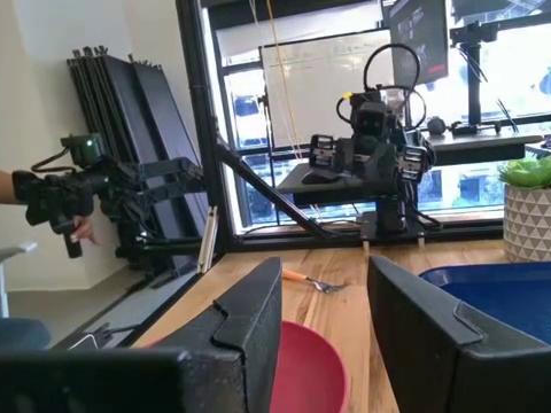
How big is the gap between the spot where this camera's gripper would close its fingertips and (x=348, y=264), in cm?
59.1

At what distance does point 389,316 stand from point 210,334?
4.5cm

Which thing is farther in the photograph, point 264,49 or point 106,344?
point 264,49

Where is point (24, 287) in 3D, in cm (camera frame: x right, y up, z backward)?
(-200.6, -64.9, -306.7)

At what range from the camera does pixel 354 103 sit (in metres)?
0.626

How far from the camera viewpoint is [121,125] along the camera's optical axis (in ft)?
9.920

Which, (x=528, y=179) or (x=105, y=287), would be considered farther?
(x=105, y=287)

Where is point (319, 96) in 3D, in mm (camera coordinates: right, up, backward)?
(403, 990, -3358)

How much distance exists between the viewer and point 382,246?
0.745m

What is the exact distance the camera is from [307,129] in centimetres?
343.4

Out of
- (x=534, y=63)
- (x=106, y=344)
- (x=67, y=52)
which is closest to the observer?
(x=106, y=344)

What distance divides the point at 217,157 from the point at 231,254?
0.214m

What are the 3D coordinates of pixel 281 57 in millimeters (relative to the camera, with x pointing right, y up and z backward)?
(61, 1344, -3374)

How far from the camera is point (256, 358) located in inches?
2.58

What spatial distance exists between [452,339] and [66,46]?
351.1cm

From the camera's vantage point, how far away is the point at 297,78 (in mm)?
3373

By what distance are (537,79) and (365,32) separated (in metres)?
1.620

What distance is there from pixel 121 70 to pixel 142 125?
0.459m

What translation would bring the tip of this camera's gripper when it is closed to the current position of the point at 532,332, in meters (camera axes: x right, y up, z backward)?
(0.275, -0.124, -0.297)

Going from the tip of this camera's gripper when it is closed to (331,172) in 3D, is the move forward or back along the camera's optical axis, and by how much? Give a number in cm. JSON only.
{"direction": "forward", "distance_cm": 50.5}

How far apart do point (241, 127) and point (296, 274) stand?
3070 millimetres

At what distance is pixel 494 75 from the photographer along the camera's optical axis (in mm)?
3300

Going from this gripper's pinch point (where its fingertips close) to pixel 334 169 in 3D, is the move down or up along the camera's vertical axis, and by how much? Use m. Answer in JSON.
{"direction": "up", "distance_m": 0.079}

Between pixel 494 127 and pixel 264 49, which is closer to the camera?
pixel 494 127

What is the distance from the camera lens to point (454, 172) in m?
1.193

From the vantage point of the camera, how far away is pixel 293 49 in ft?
10.959

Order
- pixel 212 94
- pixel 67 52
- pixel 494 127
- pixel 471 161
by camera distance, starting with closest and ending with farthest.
pixel 212 94
pixel 471 161
pixel 494 127
pixel 67 52
